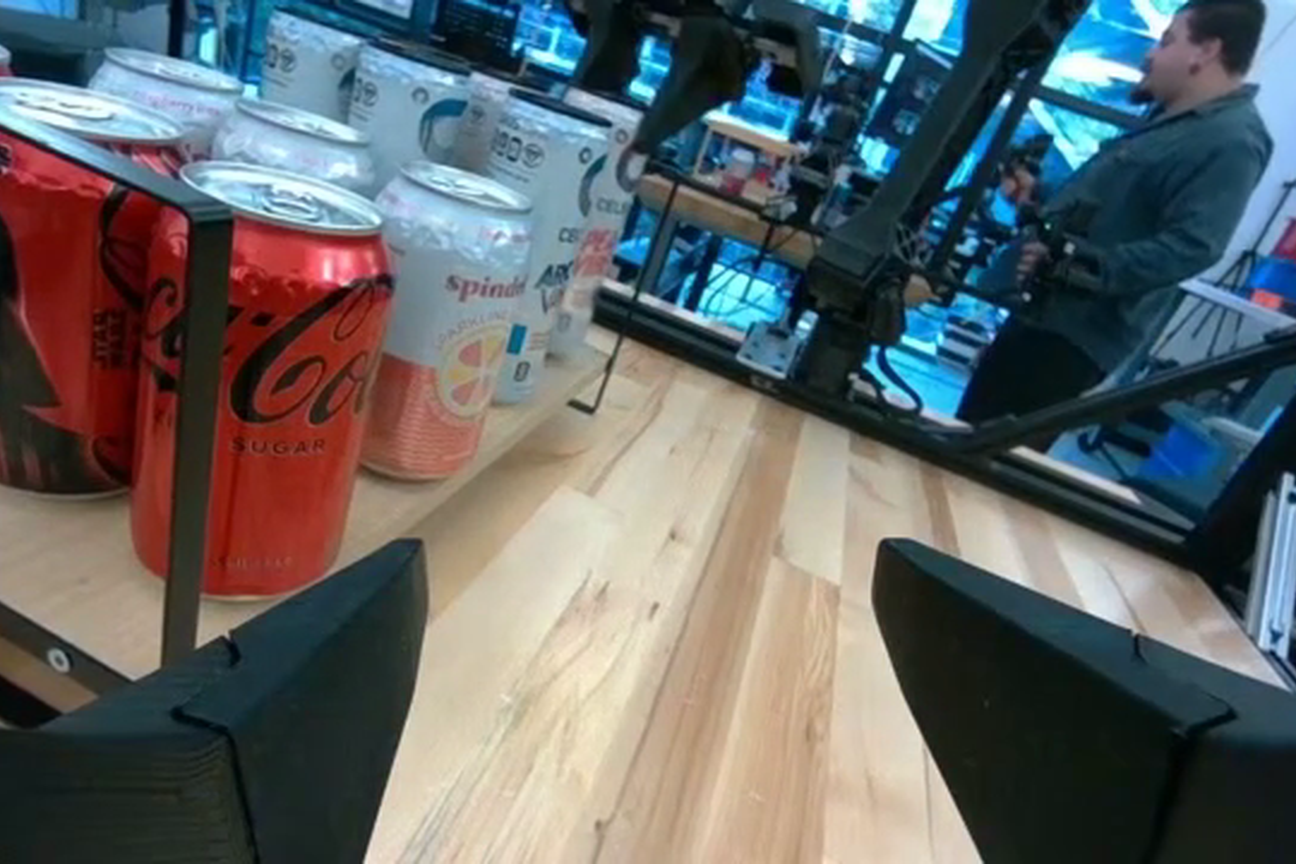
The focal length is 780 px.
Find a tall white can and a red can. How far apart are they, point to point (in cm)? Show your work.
Tall white can: pixel (411, 80), depth ~ 37.4 cm
Red can: pixel (310, 284), depth ~ 19.9 cm
Gap in the image plane ~ 13.4 cm
Depth gap = 37.4 - 19.9 = 17.5 cm
Distance = sqrt(gap in the image plane**2 + depth gap**2) = sqrt(13.4**2 + 17.5**2) = 22.0 cm
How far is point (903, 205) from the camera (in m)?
0.676
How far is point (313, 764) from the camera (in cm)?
7.2
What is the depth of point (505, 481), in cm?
45.8
